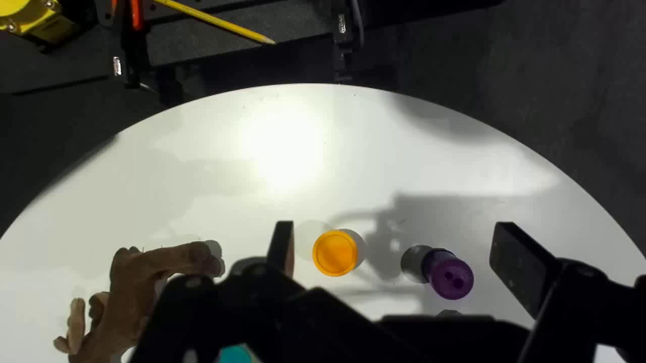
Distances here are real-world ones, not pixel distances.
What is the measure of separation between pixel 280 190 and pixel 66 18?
11.20 inches

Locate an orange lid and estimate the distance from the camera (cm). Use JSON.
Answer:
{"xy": [335, 252], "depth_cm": 40.1}

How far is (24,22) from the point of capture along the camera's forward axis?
36.0 cm

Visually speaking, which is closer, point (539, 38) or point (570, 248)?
point (570, 248)

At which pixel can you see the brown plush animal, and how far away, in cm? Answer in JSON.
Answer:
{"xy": [128, 297], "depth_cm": 42.5}

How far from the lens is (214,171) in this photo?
1.519 feet

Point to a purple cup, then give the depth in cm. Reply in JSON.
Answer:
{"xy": [449, 277], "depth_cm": 40.2}

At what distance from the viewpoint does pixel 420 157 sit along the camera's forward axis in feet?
1.469

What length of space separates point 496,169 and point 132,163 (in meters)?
0.448

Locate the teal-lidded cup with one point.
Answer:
(235,355)

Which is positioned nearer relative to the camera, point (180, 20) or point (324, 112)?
point (180, 20)

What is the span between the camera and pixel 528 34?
3.746 ft

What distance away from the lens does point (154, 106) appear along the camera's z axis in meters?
0.480

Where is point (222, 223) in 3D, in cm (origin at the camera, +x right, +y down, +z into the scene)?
(-12.8, 5.1, 46.9)

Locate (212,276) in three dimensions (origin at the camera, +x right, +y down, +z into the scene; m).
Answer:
(-0.137, 0.115, 0.458)

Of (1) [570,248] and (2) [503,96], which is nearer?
(1) [570,248]

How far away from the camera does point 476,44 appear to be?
1155mm

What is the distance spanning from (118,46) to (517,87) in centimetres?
113.8

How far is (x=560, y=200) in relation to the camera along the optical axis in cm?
44.3

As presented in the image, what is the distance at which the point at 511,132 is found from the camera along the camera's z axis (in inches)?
45.71

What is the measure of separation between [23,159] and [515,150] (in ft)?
1.981
